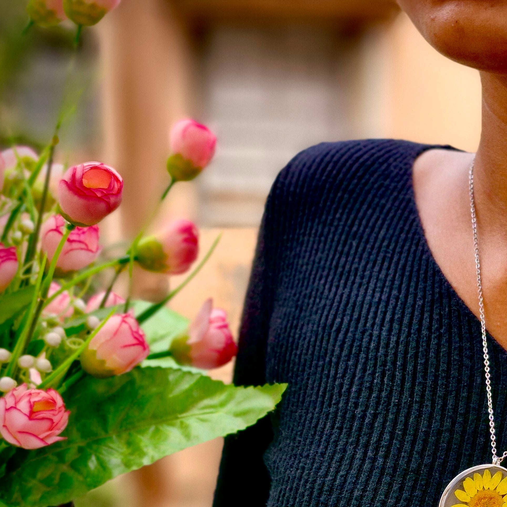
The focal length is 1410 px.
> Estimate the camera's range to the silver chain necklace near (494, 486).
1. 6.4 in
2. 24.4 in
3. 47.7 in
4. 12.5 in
2
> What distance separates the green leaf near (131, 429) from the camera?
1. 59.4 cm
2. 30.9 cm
1
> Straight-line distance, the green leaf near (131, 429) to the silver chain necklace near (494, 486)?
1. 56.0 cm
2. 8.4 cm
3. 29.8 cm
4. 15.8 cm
4
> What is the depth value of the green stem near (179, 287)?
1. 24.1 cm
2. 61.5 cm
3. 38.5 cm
2
